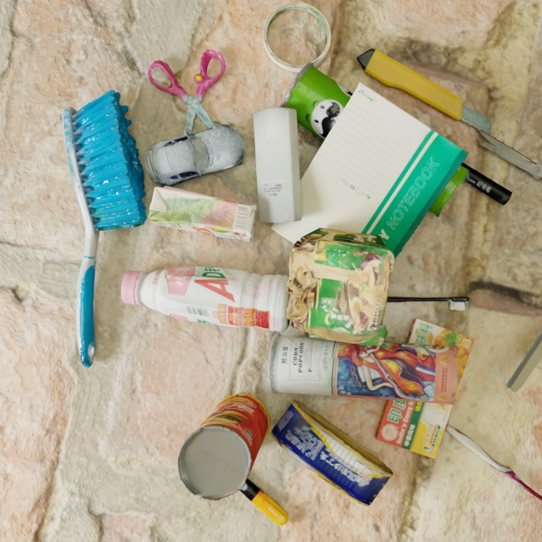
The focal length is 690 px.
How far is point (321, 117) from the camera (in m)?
0.805
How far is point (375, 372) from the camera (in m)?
0.771
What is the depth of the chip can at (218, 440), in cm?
73.6
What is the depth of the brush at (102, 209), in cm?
82.0
